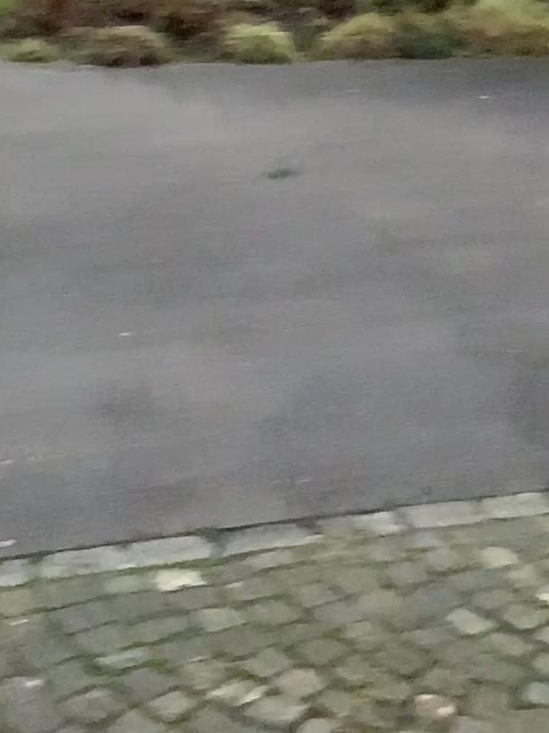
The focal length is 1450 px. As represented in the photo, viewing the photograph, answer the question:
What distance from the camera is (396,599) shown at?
9.68ft

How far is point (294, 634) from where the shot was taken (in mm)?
2828

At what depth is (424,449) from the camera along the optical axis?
11.9 ft

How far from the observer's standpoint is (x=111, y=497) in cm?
339

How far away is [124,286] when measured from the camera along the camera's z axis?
16.1ft

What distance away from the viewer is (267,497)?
339 centimetres

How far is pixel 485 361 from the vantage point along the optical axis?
4.24 metres
